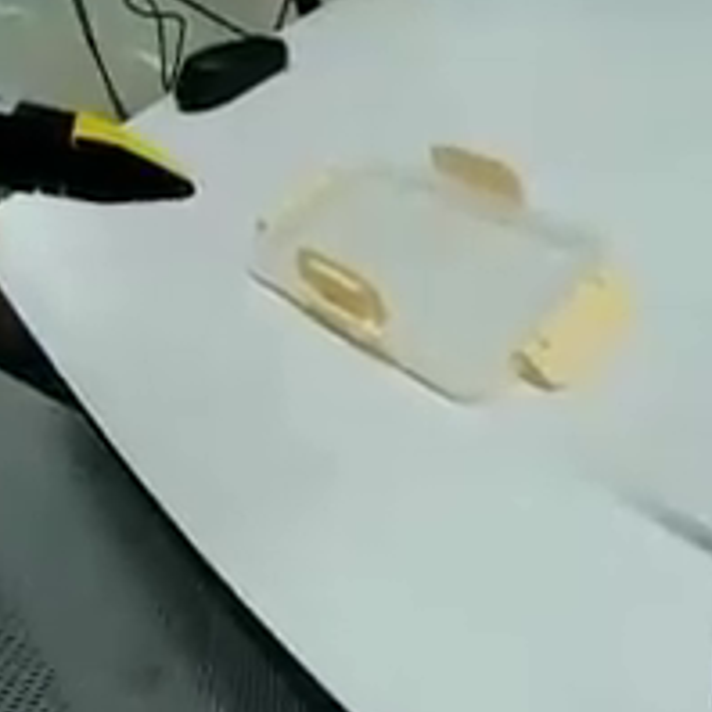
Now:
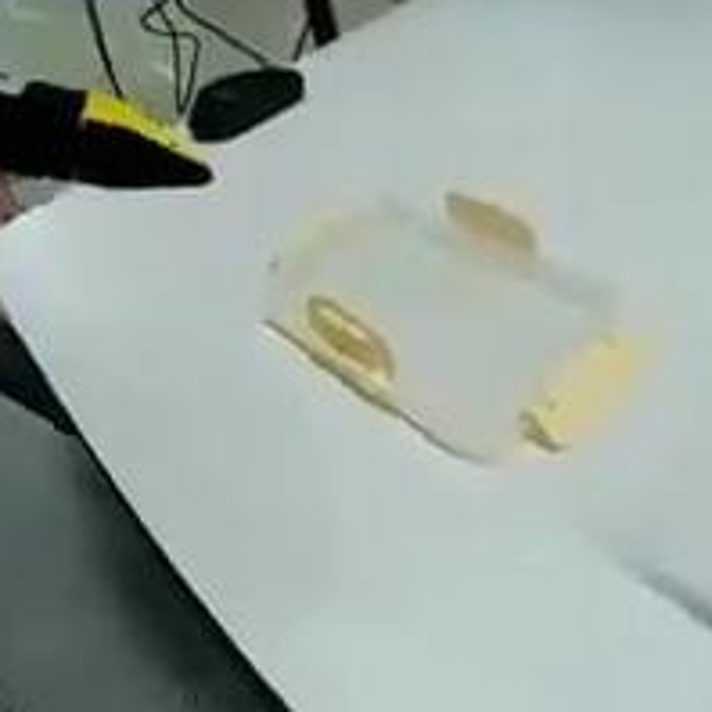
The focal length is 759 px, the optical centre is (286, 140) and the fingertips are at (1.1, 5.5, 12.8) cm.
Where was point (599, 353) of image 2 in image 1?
[589, 294]
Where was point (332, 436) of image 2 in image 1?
[325, 384]
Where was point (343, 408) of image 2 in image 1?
[334, 356]
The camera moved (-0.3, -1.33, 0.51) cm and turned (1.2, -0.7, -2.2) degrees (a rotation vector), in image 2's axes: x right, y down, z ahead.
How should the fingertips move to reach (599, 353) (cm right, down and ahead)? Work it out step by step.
Same point in image 1: (589, 294)
Lens distortion: too large to triangulate
Depth by eye ≈ 30.6 cm
Right of the camera ≈ 13.8 cm
Down from the camera ≈ 9.4 cm
Offset = (right, down, depth) − fingertips = (13.8, 9.4, 30.6) − (1.1, 5.5, 12.8) = (12.7, 3.9, 17.8) cm
Between the fingers? no
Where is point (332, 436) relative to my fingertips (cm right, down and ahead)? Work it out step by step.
Same point in image 1: (325, 384)
Lens distortion: too large to triangulate
Depth by eye ≈ 31.2 cm
Right of the camera ≈ 2.0 cm
Down from the camera ≈ 12.9 cm
Offset = (right, down, depth) − fingertips = (2.0, 12.9, 31.2) − (1.1, 5.5, 12.8) = (0.9, 7.4, 18.4) cm
Between the fingers? no
